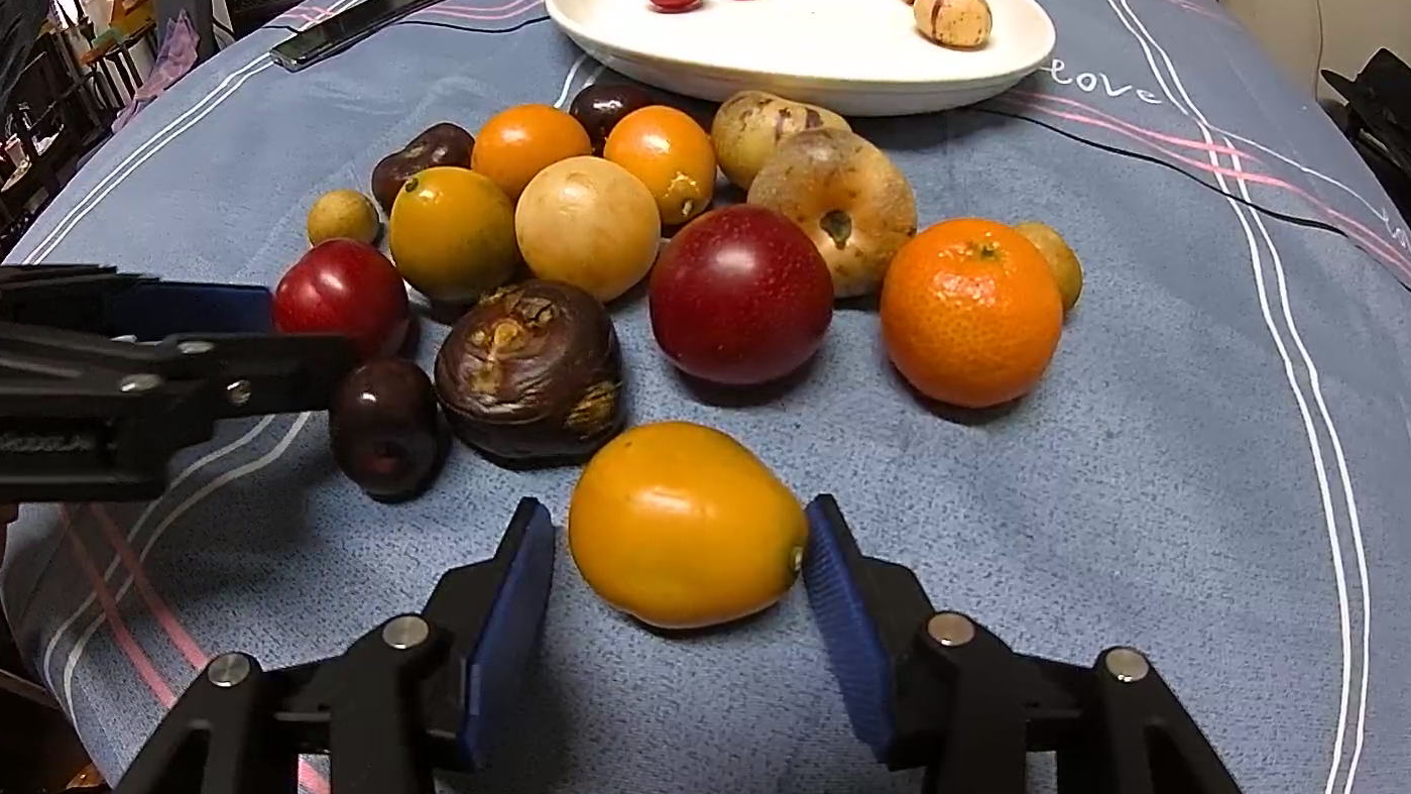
1. For a 8 cm opening, is the dark wrinkled fruit at x=526, y=372 narrow enough? Answer yes or no.
yes
2. Can you see whether the yellow fruit at x=684, y=532 or the white oval plate at x=829, y=35 is farther from the camera?
the white oval plate
3. Would a 5.6 cm slot accommodate the yellow fruit at x=684, y=532 widthwise? Answer yes or no.
yes
